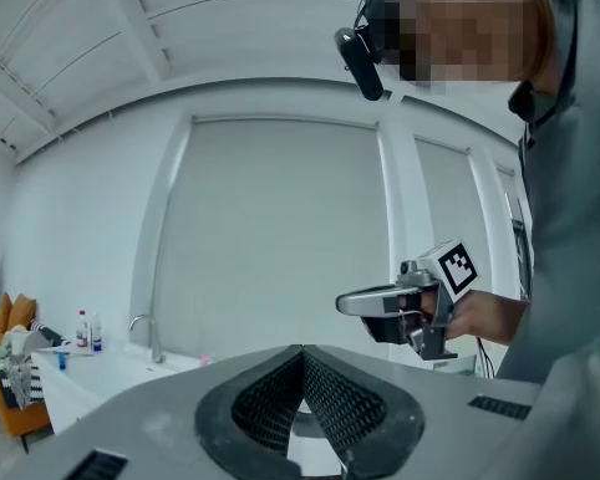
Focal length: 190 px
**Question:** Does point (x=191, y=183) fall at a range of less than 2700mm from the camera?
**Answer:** yes

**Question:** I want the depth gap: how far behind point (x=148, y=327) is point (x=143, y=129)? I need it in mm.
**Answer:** approx. 211mm

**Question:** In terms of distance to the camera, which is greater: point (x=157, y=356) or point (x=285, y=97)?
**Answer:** point (x=285, y=97)

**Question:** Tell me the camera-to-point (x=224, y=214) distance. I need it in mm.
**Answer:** approx. 1156mm

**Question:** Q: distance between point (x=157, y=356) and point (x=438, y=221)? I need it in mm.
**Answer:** approx. 1906mm

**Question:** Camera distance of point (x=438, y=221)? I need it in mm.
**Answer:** approx. 1186mm

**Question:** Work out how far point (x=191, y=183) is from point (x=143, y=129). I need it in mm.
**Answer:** approx. 696mm

